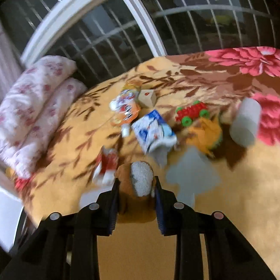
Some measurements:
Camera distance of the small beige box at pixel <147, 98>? About 29 cm
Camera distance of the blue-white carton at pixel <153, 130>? About 21 cm
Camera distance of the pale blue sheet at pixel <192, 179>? About 17 cm
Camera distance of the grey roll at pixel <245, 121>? About 14 cm
